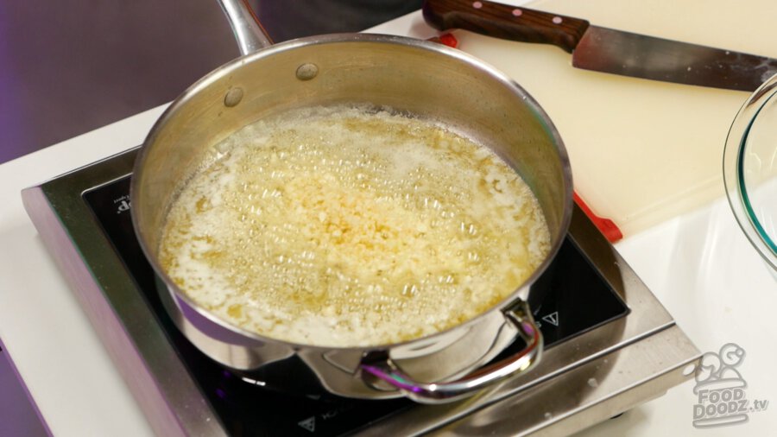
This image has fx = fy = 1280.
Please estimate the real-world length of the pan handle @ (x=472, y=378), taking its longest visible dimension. 0.097m
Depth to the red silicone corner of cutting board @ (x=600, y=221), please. 0.906m
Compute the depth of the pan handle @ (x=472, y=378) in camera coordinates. 0.704m
